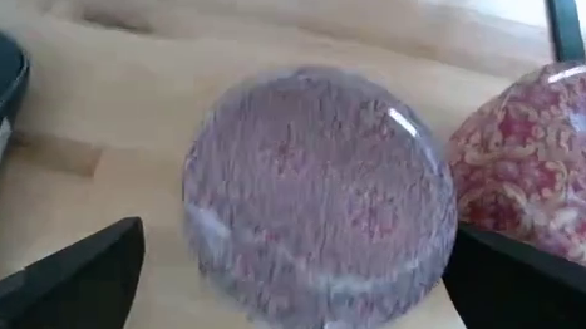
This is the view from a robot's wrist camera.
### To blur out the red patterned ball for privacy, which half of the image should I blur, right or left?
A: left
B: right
B

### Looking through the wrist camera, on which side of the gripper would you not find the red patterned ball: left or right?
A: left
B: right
A

